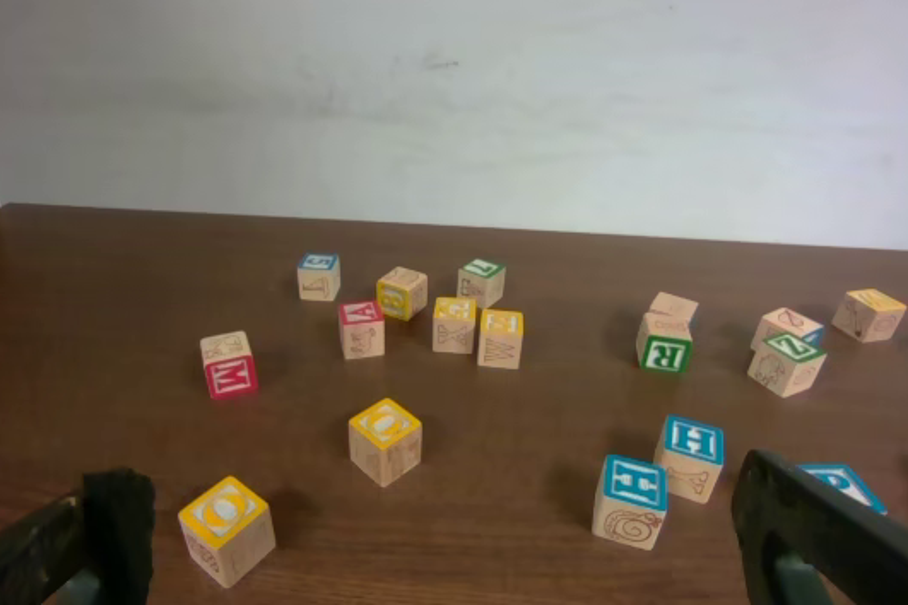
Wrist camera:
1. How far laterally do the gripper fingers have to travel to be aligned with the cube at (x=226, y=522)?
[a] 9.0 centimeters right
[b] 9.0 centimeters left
b
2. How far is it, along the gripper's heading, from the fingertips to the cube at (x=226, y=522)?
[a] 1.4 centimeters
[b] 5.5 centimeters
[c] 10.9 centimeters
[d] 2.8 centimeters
c
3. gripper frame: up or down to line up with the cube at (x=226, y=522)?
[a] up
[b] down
b
